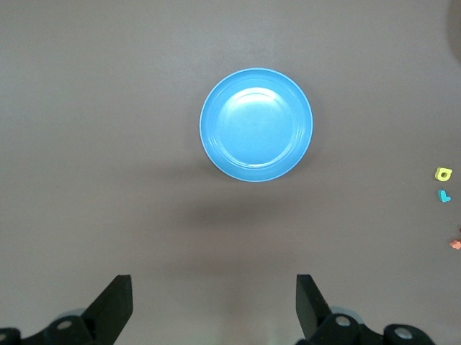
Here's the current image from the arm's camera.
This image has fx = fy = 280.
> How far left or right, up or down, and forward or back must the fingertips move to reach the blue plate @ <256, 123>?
Right: 5.3 centimetres, up: 12.5 centimetres, forward: 35.4 centimetres
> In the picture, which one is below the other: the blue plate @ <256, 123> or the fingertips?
The fingertips
